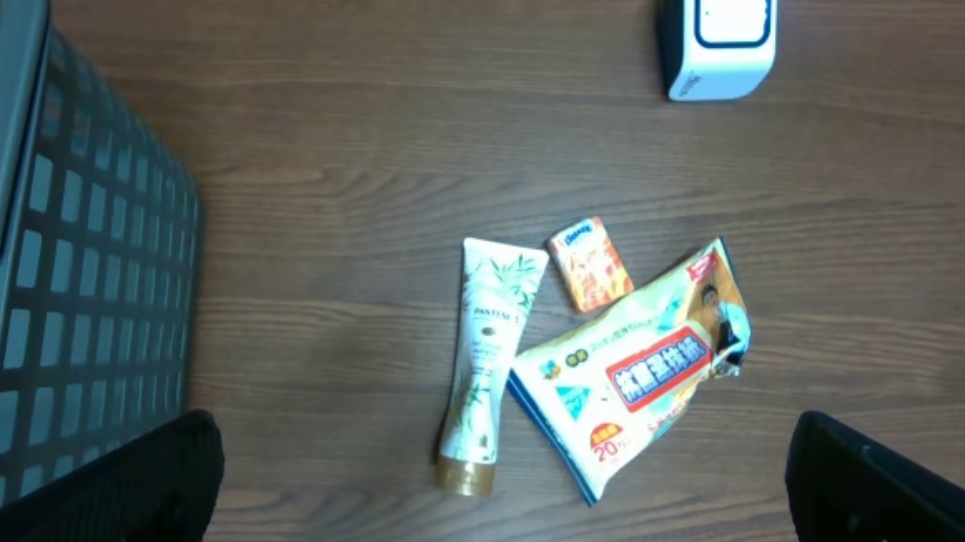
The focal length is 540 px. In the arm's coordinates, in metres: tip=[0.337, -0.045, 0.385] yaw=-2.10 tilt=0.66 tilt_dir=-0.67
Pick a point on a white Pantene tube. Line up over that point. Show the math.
White Pantene tube: pixel (501, 266)
Where the gripper would land: (444, 374)
Error right in the picture ≈ 0.047 m
Error up in the picture ≈ 0.094 m
Picture right, in the arm's axes = (cos(yaw), sin(yaw)) = (cos(-2.10), sin(-2.10)) = (-0.505, -0.863)
Picture up, in the arm's axes = (-sin(yaw), cos(yaw)) = (0.863, -0.505)
Move = error right × picture right + error up × picture up = 0.047 × (-0.505, -0.863) + 0.094 × (0.863, -0.505) = (0.057, -0.088) m
New position = tip + move = (0.337, -0.045) + (0.057, -0.088) = (0.394, -0.133) m
Length of the move = √(0.057² + (-0.088)²) = 0.105 m
Lined up already (within 0.02 m)? 0.105 ≥ 0.02, so no
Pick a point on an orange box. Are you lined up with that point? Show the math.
Orange box: pixel (583, 250)
Where the gripper would land: (444, 374)
Error right in the picture ≈ 0.119 m
Error up in the picture ≈ 0.109 m
Picture right, in the arm's axes = (cos(yaw), sin(yaw)) = (cos(-2.10), sin(-2.10)) = (-0.505, -0.863)
Picture up, in the arm's axes = (-sin(yaw), cos(yaw)) = (0.863, -0.505)
Move = error right × picture right + error up × picture up = 0.119 × (-0.505, -0.863) + 0.109 × (0.863, -0.505) = (0.034, -0.158) m
New position = tip + move = (0.337, -0.045) + (0.034, -0.158) = (0.371, -0.203) m
Length of the move = √(0.034² + (-0.158)²) = 0.162 m
Lined up (within 0.02 m)? 0.162 ≥ 0.02, so no
